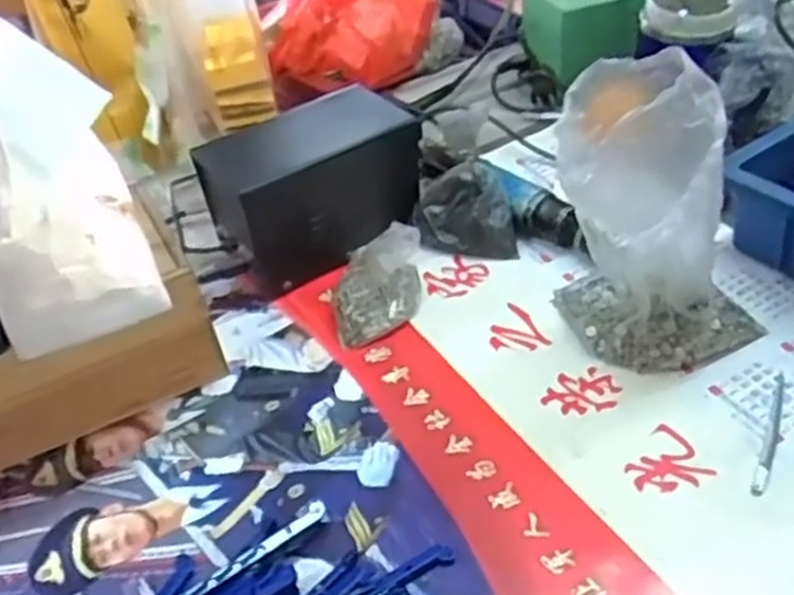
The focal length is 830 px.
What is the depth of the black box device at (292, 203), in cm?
69.4
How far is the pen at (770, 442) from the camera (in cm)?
53.5
